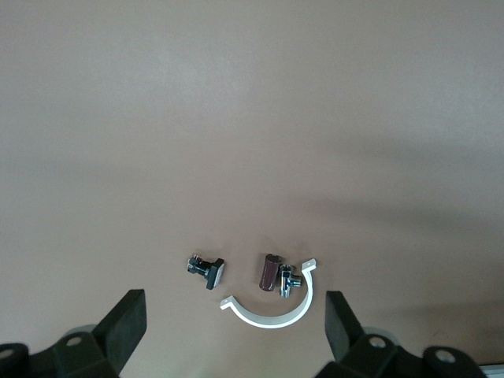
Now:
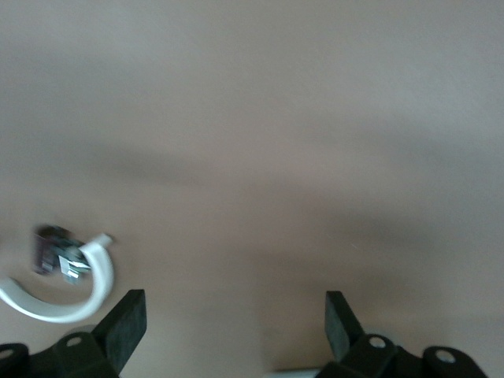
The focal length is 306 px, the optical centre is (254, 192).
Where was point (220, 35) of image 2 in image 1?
[410, 114]
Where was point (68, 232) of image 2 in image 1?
[283, 259]
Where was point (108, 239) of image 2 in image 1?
[315, 262]
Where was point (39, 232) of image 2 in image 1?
[268, 259]
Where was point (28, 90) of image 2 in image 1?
[270, 161]
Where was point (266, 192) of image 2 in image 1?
[438, 219]
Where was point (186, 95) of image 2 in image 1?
[382, 155]
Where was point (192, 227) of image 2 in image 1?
[379, 249]
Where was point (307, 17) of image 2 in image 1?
[473, 97]
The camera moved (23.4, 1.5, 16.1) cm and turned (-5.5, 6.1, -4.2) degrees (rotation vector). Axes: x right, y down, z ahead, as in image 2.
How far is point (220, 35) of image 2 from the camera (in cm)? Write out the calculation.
Match in image 1: (410, 114)
Lens distortion: small
Corrected for the turn = (410, 114) rotated by (5.5, -6.1, 4.2) degrees = (381, 97)
Parallax in x = 381 - 220 = 161 px
Pixels from centre = 381 - 254 = 127 px
Depth = (focal length × move right - pixels from centre × move ahead) / parallax = (306 × 23.4 - 127 × 16.1) / 161 = (7160.4 - 2044.7) / 161 = 5115.7 / 161 = 31.8 cm
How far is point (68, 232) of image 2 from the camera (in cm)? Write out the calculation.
Match in image 1: (283, 259)
Lens distortion: small
Corrected for the turn = (283, 259) rotated by (5.5, -6.1, 4.2) degrees = (246, 229)
Parallax in x = 246 - 68 = 178 px
Pixels from centre = 246 - 254 = -8 px
Depth = (focal length × move right - pixels from centre × move ahead) / parallax = (306 × 23.4 - (-8) × 16.1) / 178 = (7160.4 - (-128.8)) / 178 = 7289.2 / 178 = 41.0 cm
